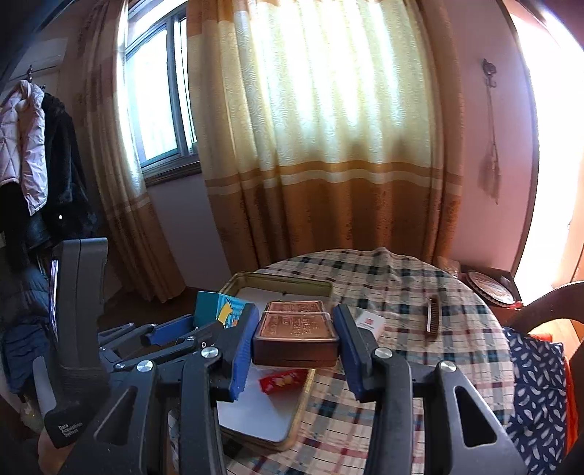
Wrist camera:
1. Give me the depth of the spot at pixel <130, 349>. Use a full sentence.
The spot at pixel <130, 349> lies at roughly 13.8 centimeters from the camera.
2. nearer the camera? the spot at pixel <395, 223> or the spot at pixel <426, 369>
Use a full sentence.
Depth-wise, of the spot at pixel <395, 223> and the spot at pixel <426, 369>, the nearer is the spot at pixel <426, 369>.
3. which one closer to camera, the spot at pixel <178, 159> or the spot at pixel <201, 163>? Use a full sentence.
Looking at the spot at pixel <178, 159> and the spot at pixel <201, 163>, what sits nearer the lens is the spot at pixel <201, 163>.
